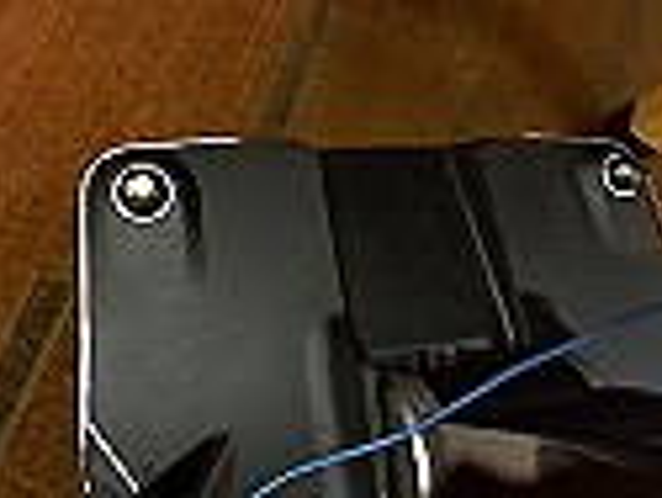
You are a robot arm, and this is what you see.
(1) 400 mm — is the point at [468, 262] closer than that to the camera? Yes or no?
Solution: No
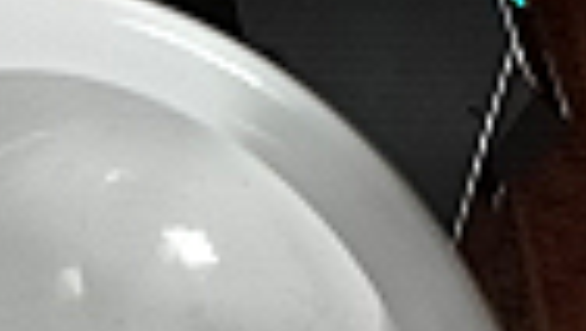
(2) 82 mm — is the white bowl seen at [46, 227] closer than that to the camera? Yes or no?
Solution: No
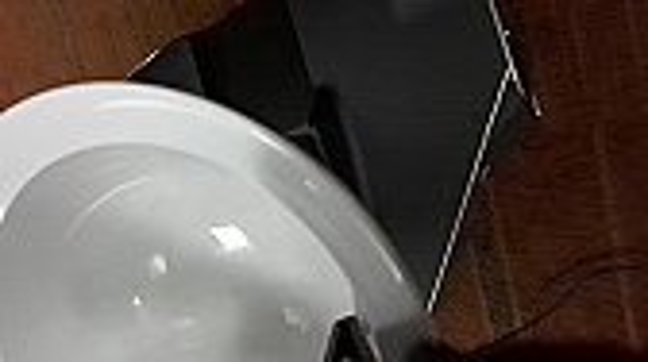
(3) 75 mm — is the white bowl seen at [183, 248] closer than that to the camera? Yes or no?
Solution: No
